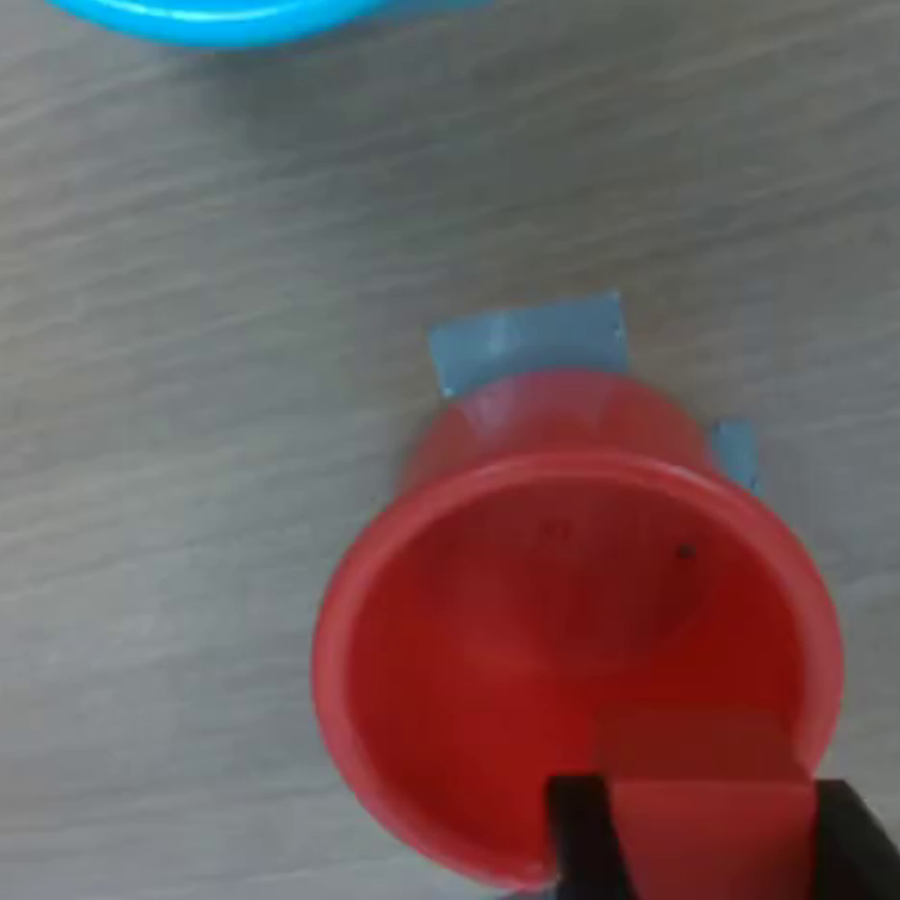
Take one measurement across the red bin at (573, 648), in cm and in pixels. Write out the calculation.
Physical size ≈ 9.0 cm
Opposite edges: (318, 719), (780, 522)
Size in pixels = sqrt((780 - 318)^2 + (719 - 522)^2) = 502 px
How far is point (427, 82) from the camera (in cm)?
24.8
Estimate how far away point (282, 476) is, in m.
0.28
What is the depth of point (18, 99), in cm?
25.4
